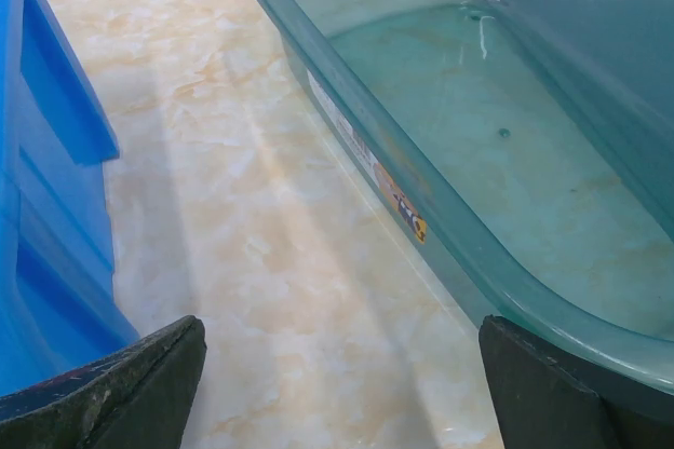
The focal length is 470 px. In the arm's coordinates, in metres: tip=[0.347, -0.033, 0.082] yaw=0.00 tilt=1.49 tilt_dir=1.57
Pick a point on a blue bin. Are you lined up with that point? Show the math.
Blue bin: at (12, 317)
Going straight down, the gripper lands at: (346, 399)
Error right in the picture ≈ -0.080 m
Error up in the picture ≈ -0.017 m, after correcting for the viewing angle (in raw pixels, the point is above the landing spot)
Picture right, in the arm's axes = (cos(yaw), sin(yaw)) = (cos(0.00), sin(0.00)) = (1.000, 0.000)
Picture up, in the arm's axes = (-sin(yaw), cos(yaw)) = (0.000, 1.000)
Move = error right × picture right + error up × picture up = -0.080 × (1.000, 0.000) + (-0.017) × (0.000, 1.000) = (-0.080, -0.017) m
New position = tip + move = (0.347, -0.033) + (-0.080, -0.017) = (0.267, -0.050) m
Distance to move = √((-0.080)² + (-0.017)²) = 0.082 m
Lined up (within 0.02 m)? 0.082 ≥ 0.02, so no
